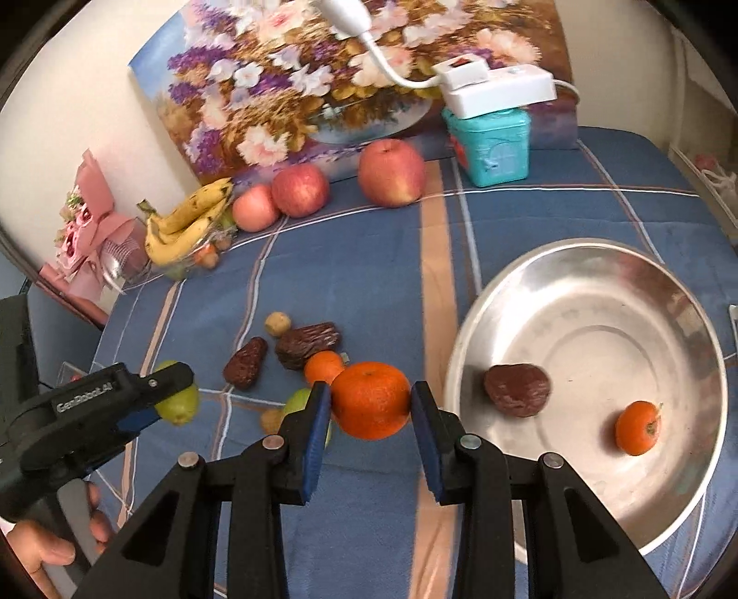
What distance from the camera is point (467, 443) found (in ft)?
0.241

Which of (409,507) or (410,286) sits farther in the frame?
(410,286)

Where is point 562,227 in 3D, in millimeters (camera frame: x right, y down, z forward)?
(175, -80, 202)

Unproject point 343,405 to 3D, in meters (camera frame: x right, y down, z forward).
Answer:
(-0.010, 0.036, 0.109)

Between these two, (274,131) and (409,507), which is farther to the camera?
(274,131)

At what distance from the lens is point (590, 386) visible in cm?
14.4

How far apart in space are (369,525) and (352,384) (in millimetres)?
122

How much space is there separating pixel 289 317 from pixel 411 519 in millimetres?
203

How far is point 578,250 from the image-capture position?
16.2 centimetres

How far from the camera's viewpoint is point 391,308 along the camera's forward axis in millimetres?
225

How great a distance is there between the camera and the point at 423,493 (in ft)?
0.504

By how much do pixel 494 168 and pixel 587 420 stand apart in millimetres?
243

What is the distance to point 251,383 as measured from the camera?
23.4cm

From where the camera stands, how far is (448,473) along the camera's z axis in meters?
0.067

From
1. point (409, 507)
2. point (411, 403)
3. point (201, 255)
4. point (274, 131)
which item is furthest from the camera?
point (201, 255)

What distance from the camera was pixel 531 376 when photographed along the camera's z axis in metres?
0.141

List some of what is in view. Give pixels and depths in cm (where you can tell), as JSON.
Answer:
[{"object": "steel plate", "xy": [600, 277], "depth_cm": 16.4}, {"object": "small tan fruit", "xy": [278, 324], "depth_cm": 24.7}, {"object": "pink bouquet", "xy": [86, 217]}, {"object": "dark wrinkled fruit", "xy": [517, 390], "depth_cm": 14.4}, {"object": "teal box", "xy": [491, 143], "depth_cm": 21.5}, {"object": "small orange", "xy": [638, 427]}]

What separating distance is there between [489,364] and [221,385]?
24.8cm
